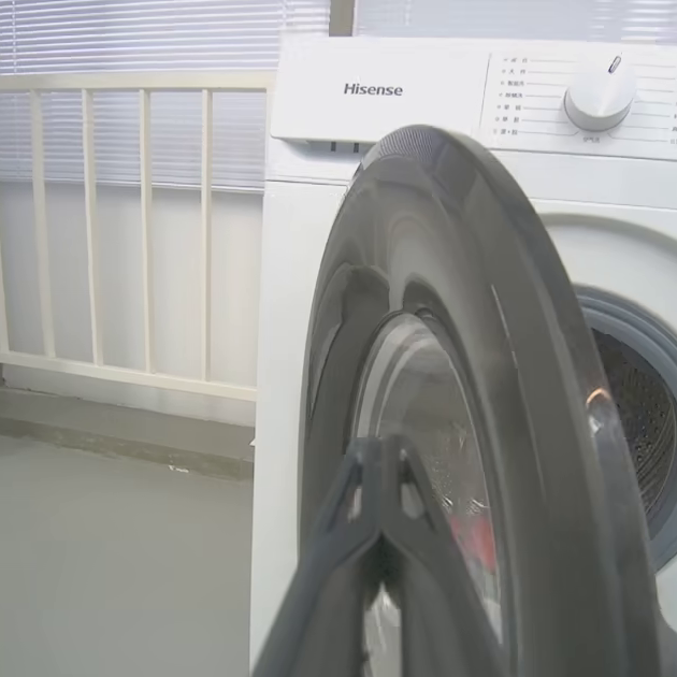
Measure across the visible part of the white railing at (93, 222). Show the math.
True size: about 84.6 cm
Endpoints: (90, 376), (96, 73)
Apparent size = sqrt((96 - 90)^2 + (376 - 73)^2) = 303 px
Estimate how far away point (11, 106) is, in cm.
145.5
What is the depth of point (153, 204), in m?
1.452
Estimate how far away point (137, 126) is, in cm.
139.7
